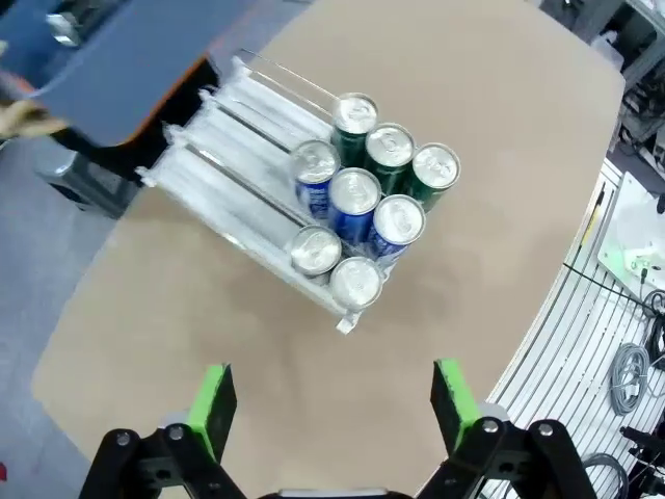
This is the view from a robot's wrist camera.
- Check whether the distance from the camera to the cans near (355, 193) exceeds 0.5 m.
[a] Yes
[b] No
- b
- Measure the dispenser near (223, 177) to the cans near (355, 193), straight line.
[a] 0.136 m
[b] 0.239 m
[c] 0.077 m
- b
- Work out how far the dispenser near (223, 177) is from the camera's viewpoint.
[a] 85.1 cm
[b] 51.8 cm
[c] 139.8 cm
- b
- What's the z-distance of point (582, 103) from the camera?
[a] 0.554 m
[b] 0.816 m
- a
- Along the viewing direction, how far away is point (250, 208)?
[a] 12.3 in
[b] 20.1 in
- b
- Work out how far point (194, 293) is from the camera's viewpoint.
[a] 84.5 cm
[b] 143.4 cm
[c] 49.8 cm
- c
